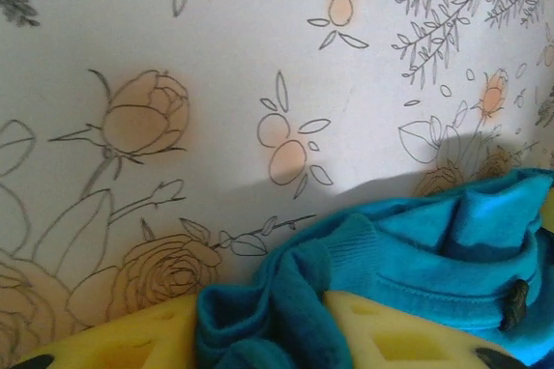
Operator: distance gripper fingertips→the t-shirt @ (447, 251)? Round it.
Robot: Approx. 7cm
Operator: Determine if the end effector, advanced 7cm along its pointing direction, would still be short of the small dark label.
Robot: No
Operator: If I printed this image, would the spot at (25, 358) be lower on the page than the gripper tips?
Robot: Yes
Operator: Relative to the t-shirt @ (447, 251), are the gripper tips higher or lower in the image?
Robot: Lower
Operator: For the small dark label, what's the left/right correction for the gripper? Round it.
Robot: 9cm to the right
